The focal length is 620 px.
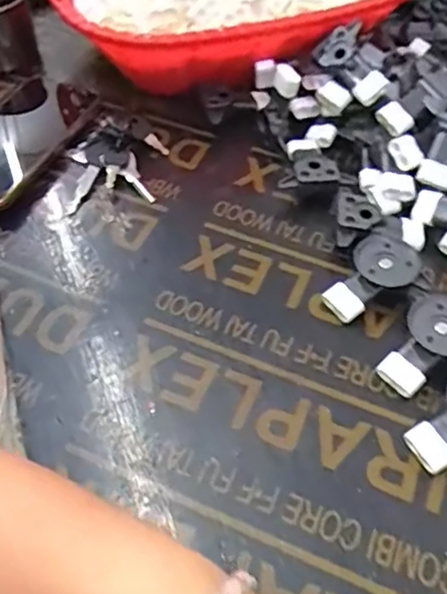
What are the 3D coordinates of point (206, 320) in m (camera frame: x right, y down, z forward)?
(-0.012, 0.016, 0.422)

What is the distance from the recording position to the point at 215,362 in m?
0.405

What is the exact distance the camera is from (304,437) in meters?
0.378

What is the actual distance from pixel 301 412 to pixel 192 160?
0.783 feet

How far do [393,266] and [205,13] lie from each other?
27.0 cm

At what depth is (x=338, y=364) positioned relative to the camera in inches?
15.95

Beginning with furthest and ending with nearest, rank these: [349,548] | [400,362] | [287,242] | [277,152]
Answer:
[277,152] → [287,242] → [400,362] → [349,548]

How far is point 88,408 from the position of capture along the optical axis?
1.247 ft

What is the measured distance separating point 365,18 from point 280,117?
11.7 cm

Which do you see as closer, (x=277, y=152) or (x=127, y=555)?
(x=127, y=555)

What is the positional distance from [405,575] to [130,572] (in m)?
0.159

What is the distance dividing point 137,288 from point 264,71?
9.34 inches

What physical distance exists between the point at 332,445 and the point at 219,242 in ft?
0.560

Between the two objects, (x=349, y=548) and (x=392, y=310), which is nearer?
(x=349, y=548)

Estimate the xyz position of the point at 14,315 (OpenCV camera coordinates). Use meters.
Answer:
(-0.144, 0.012, 0.421)

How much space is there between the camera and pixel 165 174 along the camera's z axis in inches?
19.87

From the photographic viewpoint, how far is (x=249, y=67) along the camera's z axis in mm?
545

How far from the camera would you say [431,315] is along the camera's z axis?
39.8cm

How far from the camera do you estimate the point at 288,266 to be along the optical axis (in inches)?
17.65

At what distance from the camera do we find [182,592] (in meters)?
0.248

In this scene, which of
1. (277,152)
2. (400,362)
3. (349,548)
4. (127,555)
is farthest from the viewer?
(277,152)

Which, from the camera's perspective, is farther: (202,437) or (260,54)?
(260,54)

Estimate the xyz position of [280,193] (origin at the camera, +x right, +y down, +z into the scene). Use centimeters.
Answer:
(4.6, -8.4, 49.2)
